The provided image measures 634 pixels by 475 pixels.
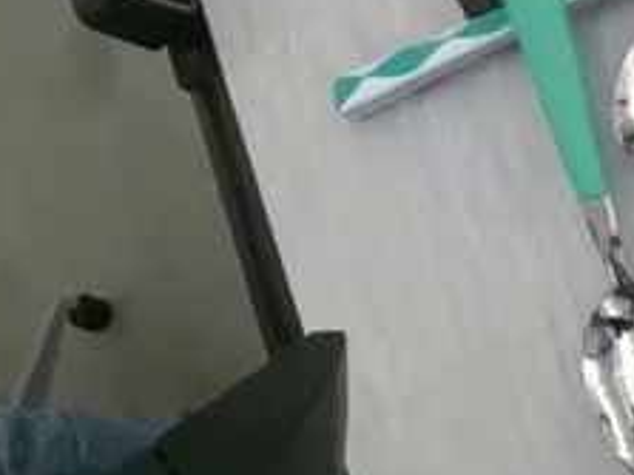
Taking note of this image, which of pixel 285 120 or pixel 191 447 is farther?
pixel 285 120

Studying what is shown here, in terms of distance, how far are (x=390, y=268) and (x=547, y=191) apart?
2.52 inches

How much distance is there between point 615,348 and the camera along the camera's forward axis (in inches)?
10.35

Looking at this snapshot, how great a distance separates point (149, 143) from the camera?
1624 mm

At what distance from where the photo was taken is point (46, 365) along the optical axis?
63.72 inches

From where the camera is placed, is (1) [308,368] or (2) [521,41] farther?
(2) [521,41]

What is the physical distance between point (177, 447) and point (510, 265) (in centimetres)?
23.7

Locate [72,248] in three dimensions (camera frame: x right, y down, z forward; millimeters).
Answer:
(-433, 19, 1716)

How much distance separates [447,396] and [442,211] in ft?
0.21

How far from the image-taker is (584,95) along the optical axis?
0.28 meters

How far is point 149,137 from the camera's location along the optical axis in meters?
1.63

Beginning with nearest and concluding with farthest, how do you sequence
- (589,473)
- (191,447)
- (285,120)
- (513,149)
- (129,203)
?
1. (191,447)
2. (589,473)
3. (513,149)
4. (285,120)
5. (129,203)

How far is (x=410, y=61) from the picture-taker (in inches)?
12.50

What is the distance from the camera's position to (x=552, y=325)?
0.29 m

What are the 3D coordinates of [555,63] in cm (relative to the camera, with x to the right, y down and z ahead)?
(7.5, -5.4, 28.1)

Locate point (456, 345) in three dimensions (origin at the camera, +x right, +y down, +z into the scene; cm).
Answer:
(4.8, 3.6, 30.9)

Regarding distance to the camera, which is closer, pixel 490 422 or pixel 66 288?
pixel 490 422

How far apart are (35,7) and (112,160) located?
417mm

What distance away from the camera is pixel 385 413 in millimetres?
323

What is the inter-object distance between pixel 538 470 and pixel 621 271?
68 mm

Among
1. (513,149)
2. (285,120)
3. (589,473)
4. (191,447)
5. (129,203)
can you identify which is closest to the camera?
(191,447)

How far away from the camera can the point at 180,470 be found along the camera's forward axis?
71mm
